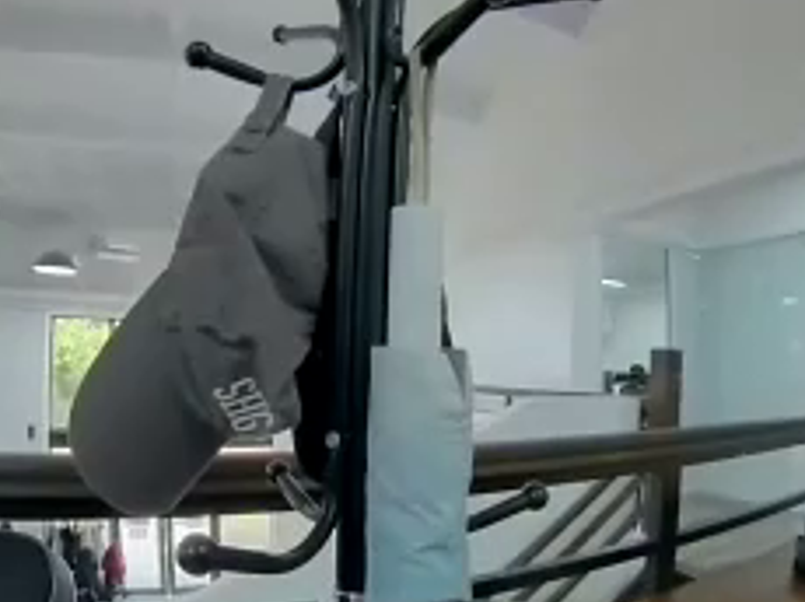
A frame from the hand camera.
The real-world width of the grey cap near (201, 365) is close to 10.1 cm.
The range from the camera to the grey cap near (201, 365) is 30.8 cm.
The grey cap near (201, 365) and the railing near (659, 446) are 94.7 cm apart.
